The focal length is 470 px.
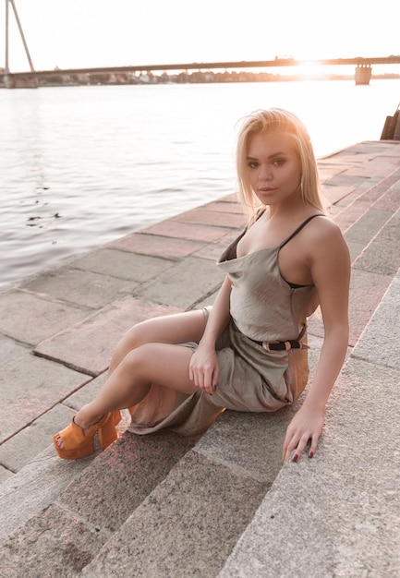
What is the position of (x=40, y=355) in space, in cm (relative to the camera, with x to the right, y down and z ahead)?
(-87, 36, 254)

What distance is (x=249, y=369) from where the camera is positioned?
1494mm

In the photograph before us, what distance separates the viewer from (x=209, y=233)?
183 inches

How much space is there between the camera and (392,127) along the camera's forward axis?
13117 millimetres

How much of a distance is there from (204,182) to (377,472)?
9.57 m

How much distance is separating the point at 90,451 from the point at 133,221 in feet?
19.8

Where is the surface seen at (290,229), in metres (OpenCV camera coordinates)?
(0.27, -0.18, 1.39)

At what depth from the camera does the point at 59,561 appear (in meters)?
1.19

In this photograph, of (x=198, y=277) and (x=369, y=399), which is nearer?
(x=369, y=399)

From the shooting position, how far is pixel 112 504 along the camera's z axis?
4.50ft

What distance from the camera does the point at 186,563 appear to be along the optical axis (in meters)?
1.04

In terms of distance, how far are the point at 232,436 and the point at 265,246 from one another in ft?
1.95

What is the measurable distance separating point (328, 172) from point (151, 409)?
6.49 m

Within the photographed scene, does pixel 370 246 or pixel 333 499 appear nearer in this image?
pixel 333 499

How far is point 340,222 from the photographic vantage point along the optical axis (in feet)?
13.9

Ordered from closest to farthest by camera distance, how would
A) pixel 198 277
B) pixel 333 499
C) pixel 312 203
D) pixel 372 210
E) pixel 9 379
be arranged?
pixel 333 499
pixel 312 203
pixel 9 379
pixel 198 277
pixel 372 210

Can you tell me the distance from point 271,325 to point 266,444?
1.18 feet

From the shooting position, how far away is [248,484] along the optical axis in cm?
127

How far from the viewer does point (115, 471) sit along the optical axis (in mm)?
1490

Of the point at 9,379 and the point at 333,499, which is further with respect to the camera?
the point at 9,379

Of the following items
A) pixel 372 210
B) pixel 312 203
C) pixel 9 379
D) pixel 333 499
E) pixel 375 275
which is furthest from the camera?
pixel 372 210

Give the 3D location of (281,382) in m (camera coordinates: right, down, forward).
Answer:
(0.26, 0.29, 1.47)

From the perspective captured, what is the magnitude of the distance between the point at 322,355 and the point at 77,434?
0.91m
